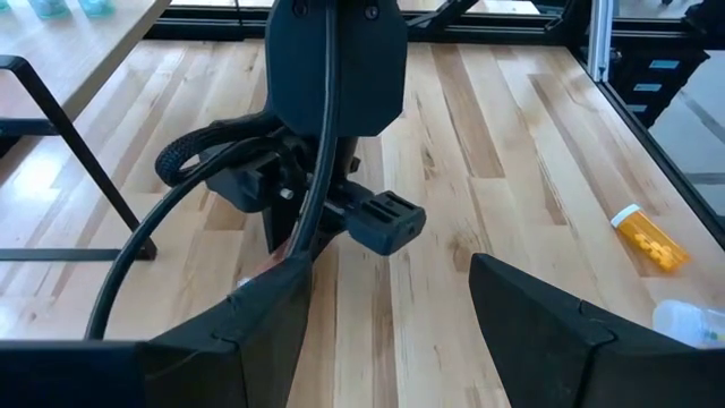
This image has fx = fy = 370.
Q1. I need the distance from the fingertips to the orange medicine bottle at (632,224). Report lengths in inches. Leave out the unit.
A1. 12.8

